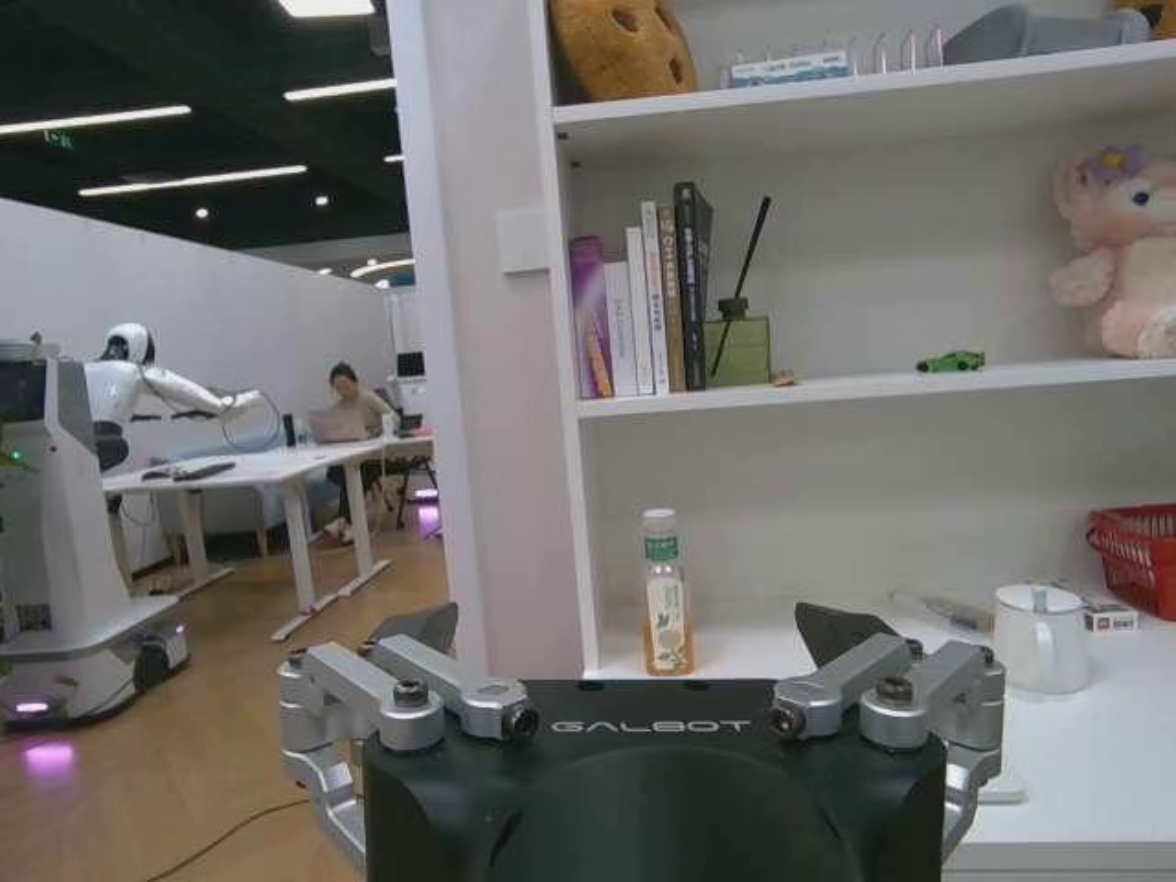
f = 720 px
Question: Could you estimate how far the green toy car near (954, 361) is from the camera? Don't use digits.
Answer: nine hundred fourteen millimetres

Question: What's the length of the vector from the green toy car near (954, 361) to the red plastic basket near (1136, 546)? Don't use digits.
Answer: three hundred fifty-seven millimetres

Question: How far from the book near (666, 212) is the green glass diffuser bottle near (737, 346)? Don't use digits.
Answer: two hundred two millimetres

